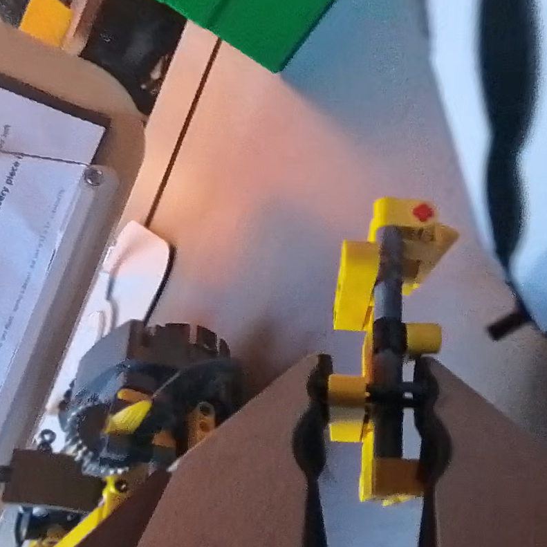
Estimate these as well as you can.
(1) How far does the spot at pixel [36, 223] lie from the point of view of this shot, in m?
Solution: roughly 0.404 m
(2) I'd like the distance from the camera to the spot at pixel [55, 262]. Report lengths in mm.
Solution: roughly 384 mm
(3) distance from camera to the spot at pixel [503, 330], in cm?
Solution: roughly 16.1 cm
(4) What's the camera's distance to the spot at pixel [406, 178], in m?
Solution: roughly 0.243 m
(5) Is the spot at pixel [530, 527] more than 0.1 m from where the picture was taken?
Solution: no
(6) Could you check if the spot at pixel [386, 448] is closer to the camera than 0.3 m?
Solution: yes
